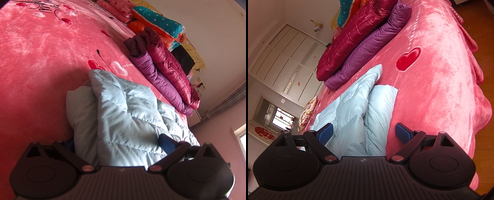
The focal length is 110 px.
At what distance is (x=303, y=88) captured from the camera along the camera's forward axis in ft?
7.512

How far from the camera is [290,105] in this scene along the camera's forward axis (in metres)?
2.429

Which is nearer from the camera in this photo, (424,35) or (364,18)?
(424,35)

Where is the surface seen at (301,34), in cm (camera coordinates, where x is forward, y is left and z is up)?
(231.0, 174.9, 172.4)

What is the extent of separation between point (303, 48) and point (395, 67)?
2.959m

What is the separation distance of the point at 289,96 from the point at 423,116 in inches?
104.74

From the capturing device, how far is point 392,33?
0.322 metres

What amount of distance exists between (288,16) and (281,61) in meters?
1.214

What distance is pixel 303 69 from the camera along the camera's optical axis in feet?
7.625

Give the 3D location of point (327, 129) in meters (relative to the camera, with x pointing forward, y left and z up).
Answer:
(0.115, 0.043, -0.032)

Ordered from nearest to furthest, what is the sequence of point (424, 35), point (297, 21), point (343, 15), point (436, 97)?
point (436, 97), point (424, 35), point (343, 15), point (297, 21)

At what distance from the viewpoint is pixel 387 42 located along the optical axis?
0.353 metres

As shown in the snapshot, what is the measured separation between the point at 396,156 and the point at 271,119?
4.197m

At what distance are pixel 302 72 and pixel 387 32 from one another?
257.4cm

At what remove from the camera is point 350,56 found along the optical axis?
439 mm

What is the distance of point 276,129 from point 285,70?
2.158 m

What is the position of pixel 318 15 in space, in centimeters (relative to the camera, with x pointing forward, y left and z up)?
(173.9, 101.8, 174.6)

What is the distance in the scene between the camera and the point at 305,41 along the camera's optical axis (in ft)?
7.807

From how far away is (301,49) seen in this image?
2326 millimetres

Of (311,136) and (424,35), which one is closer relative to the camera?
(311,136)

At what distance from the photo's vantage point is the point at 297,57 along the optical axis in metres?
2.249

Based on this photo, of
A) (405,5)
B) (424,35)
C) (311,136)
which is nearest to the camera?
(311,136)

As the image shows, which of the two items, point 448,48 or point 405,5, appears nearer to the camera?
point 448,48
